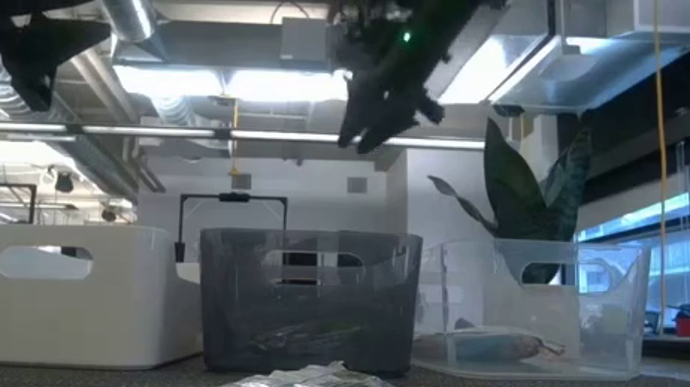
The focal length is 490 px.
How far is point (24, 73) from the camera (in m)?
0.407
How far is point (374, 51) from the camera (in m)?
0.544
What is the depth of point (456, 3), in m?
0.491
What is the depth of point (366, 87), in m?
0.493
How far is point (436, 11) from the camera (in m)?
0.497
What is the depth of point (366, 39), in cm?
54.6
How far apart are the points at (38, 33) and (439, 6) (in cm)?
38.0
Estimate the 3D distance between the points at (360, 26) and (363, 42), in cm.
1.8
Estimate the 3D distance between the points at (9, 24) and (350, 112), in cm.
34.4
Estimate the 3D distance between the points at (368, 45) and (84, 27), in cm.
31.3
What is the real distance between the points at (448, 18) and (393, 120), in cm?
12.1
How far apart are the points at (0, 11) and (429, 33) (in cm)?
39.4
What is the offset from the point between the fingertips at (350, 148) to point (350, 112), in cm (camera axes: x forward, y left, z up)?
-3.8, 0.6, 3.2
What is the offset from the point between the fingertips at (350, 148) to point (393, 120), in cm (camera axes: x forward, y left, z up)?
-1.3, -5.0, 3.1
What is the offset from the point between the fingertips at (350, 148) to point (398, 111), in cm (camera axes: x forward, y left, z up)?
-1.5, -5.5, 4.1
